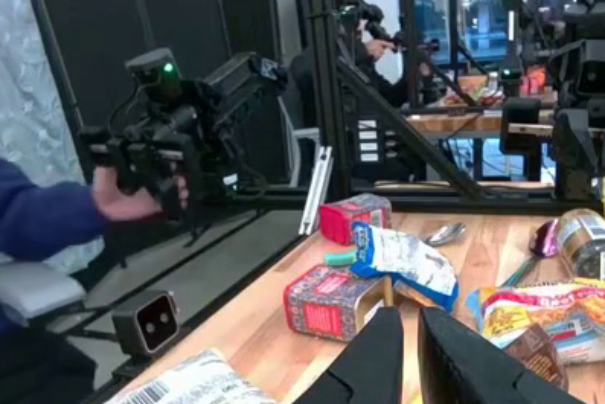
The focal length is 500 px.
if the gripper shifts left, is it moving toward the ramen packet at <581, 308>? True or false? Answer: false
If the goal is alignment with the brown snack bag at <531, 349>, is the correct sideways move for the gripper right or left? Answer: right
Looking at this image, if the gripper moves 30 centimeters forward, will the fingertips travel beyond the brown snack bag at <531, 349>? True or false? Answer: true
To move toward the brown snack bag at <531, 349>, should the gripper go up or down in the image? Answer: down
